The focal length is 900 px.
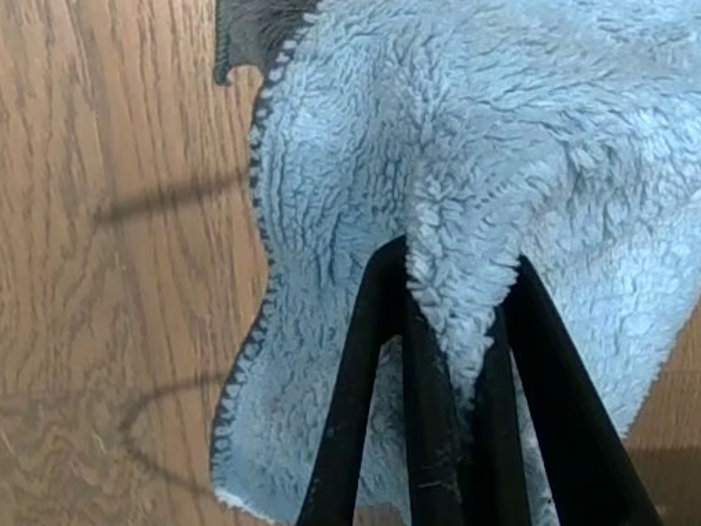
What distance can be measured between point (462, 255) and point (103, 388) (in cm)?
43.7

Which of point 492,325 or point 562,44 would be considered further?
point 562,44

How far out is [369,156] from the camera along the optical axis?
0.137m

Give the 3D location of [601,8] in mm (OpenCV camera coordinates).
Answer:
(40, -40, 144)

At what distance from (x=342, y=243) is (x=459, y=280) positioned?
0.105 ft

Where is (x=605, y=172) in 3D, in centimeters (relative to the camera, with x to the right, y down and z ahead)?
(3.7, -1.3, 13.0)

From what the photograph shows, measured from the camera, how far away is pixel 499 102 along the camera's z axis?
0.428ft

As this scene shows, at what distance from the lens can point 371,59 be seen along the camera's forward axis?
5.31 inches

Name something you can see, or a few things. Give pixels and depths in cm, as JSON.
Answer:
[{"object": "cloth", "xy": [507, 131], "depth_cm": 12.8}]

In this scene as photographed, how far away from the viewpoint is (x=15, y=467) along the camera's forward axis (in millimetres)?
539

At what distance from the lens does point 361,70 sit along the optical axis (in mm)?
135

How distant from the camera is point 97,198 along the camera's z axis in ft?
1.566

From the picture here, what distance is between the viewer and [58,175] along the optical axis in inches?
18.59

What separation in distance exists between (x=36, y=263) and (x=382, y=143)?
396 millimetres

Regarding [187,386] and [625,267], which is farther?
[187,386]

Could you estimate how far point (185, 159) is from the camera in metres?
0.469

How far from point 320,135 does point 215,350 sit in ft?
1.267

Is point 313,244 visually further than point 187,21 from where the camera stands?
No
